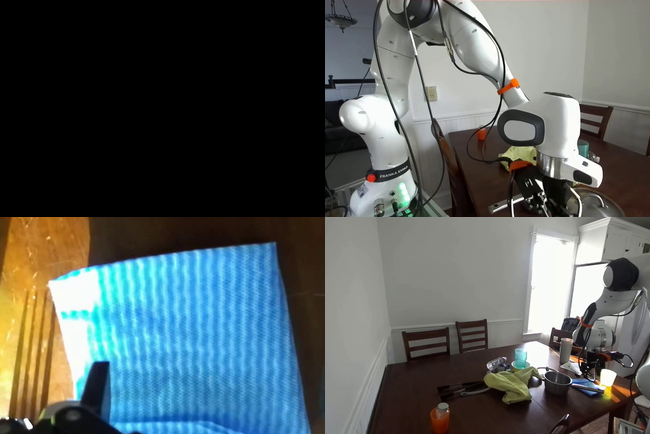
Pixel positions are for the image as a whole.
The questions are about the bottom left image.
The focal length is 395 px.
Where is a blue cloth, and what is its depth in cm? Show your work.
Pixel: (195, 338)
Endpoints: (75, 385), (294, 346)
Apparent span = sqrt((294 - 75)^2 + (385 - 346)^2) = 222 px
Real span ≈ 13.8 cm
Distance from the camera = focal length * real span / apparent span = 395 * 13.8 / 222 = 24.6 cm
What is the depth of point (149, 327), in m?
0.237
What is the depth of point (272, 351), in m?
0.236
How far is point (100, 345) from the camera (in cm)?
24.0
